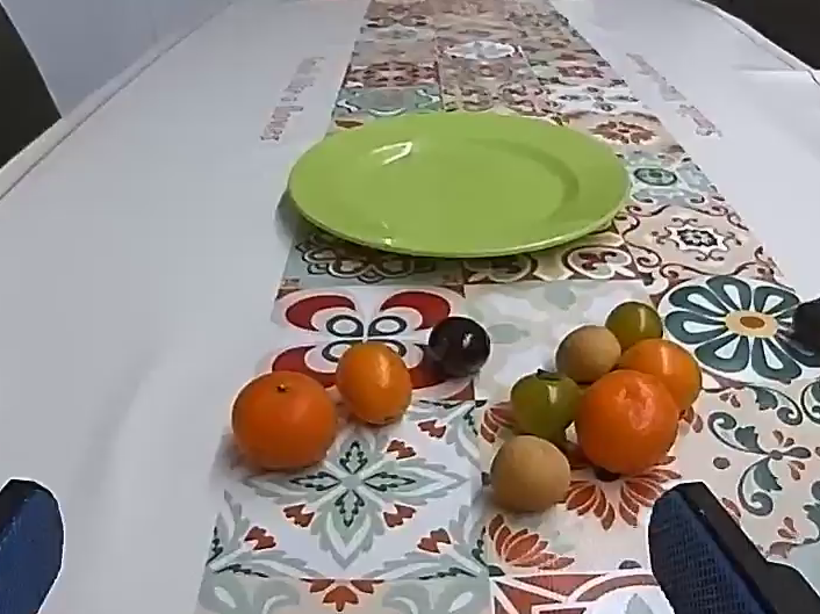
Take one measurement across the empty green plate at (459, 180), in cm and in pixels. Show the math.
True size ≈ 21.8 cm
Opposite edges: (287, 185), (631, 185)
Size in pixels = 631 − 287 = 344 px
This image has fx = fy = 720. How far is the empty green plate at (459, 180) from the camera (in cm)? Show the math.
Depth = focal length × true size ÷ size in pixels = 720 × 21.8 ÷ 344 = 45.6 cm
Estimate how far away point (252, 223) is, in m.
0.46
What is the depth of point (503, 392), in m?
0.30
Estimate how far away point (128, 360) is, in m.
0.34
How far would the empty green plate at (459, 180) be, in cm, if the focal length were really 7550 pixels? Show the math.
Depth = focal length × true size ÷ size in pixels = 7550 × 21.8 ÷ 344 = 478.5 cm
